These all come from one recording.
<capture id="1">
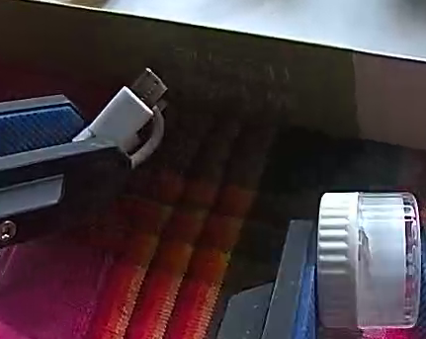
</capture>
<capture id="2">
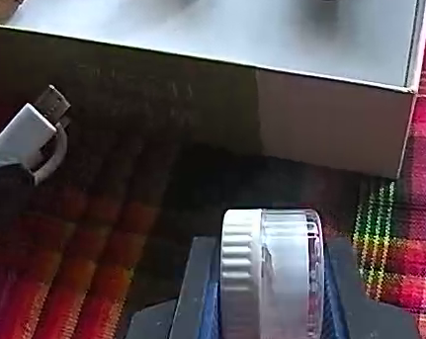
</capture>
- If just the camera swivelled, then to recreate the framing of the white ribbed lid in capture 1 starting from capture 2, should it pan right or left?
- Left
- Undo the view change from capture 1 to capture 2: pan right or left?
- Left
